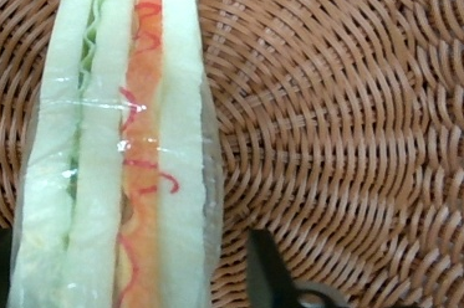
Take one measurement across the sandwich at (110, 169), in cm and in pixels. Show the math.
Real size ≈ 5.5 cm
Endpoints: (25, 161), (222, 181)
Size in the image = √((222 − 25)² + (181 − 161)²) = 198 px
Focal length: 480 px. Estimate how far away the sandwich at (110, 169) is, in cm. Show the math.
Distance from the camera = focal length × real size ÷ size in the image = 480 × 5.5 ÷ 198 = 13.3 cm
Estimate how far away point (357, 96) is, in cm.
20.0
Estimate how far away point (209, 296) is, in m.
0.126
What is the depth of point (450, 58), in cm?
18.8
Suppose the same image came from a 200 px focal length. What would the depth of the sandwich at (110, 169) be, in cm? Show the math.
Distance from the camera = focal length × real size ÷ size in the image = 200 × 5.5 ÷ 198 = 5.6 cm
